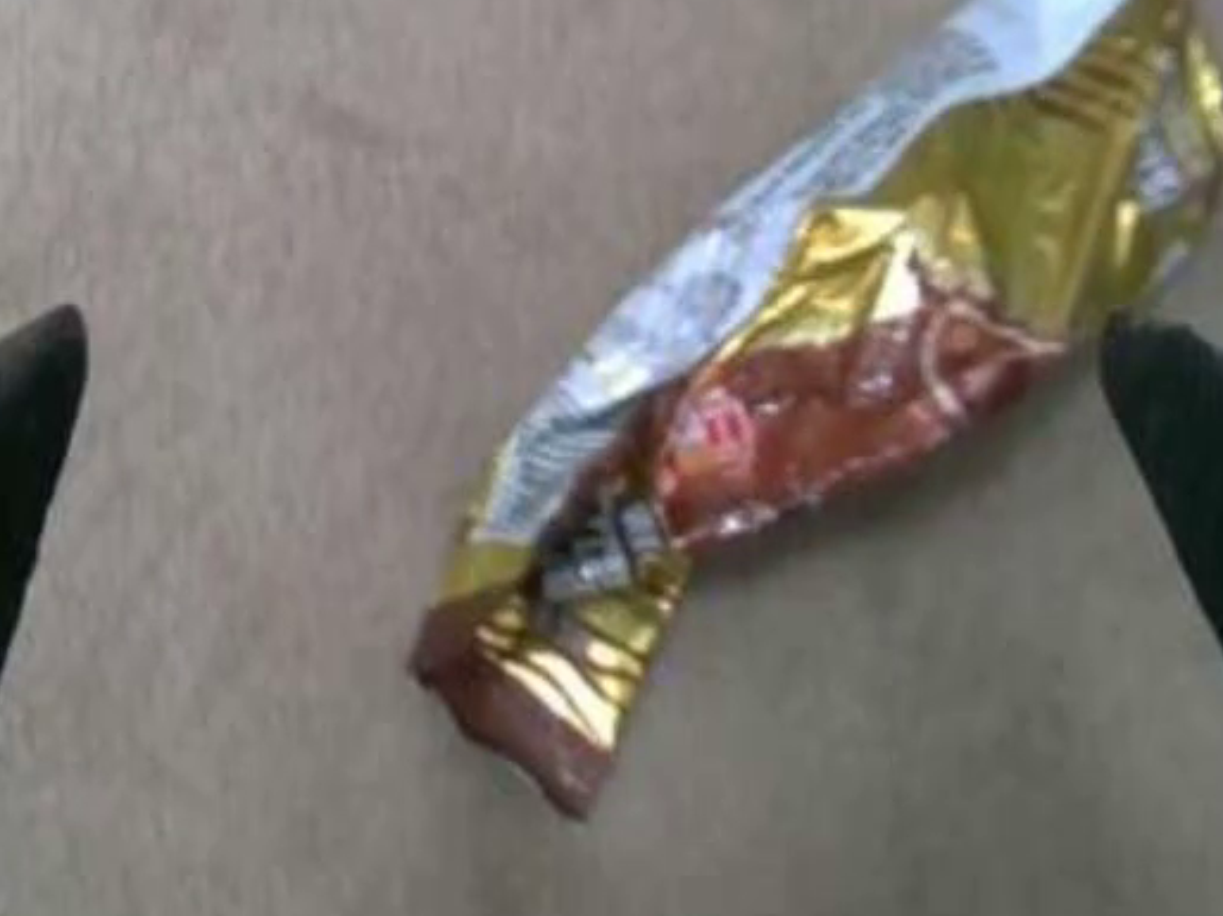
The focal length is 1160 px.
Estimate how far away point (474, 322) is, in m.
0.268
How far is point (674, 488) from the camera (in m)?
0.249
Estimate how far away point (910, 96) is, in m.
0.273
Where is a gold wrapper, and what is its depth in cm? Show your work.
Pixel: (838, 358)
Opposite edges: (441, 699), (1197, 13)
Span in pixels = √((1197 − 441)² + (699 − 13)²) = 1021 px
Real span ≈ 21.3 cm
Distance = focal length × real span ÷ span in pixels = 1160 × 21.3 ÷ 1021 = 24.2 cm
